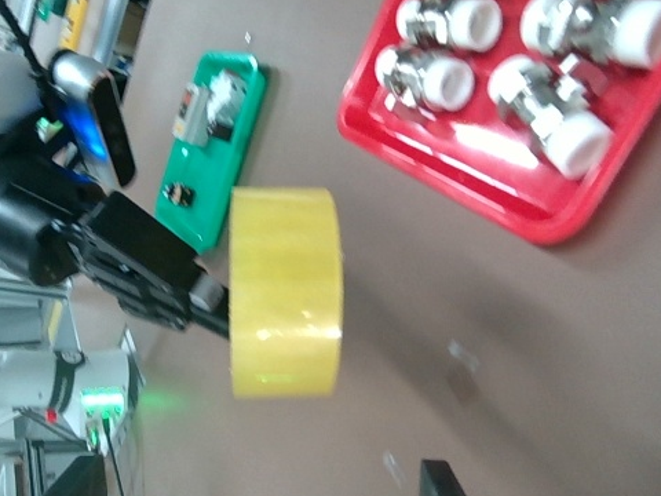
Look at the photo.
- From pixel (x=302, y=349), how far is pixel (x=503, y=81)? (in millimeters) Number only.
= 291
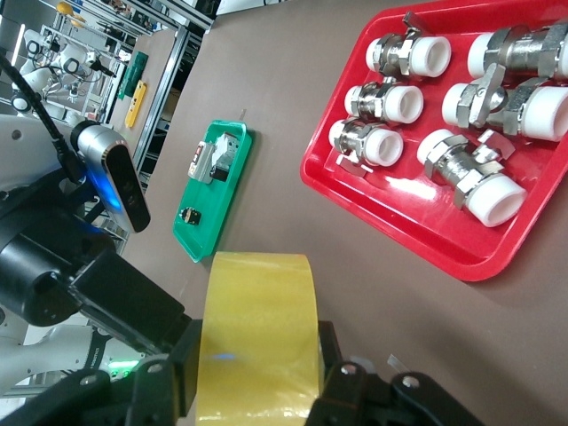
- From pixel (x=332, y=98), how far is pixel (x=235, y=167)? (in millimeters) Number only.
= 313
